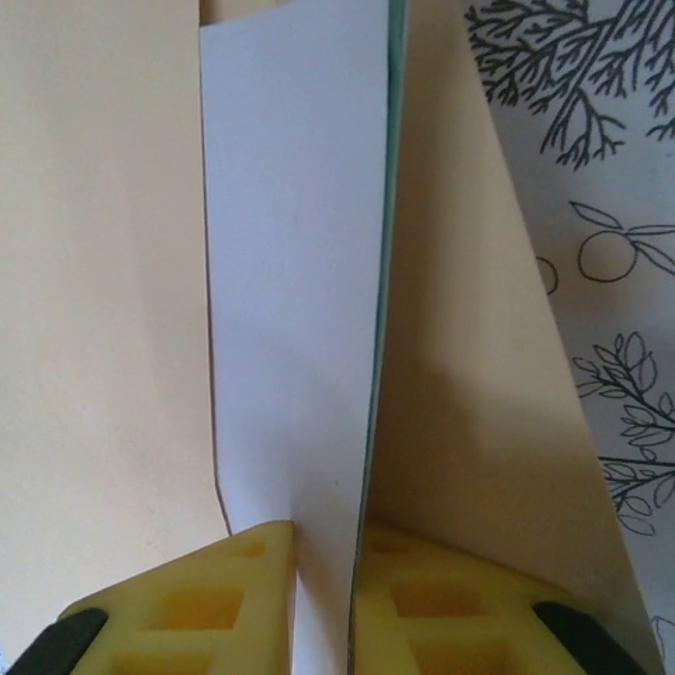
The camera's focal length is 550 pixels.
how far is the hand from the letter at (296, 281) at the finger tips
4.6 centimeters

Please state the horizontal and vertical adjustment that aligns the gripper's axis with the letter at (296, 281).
left by 0.3 centimeters and up by 4.6 centimeters

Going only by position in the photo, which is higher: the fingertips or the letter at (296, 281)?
the letter at (296, 281)

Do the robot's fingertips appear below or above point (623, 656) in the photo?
above

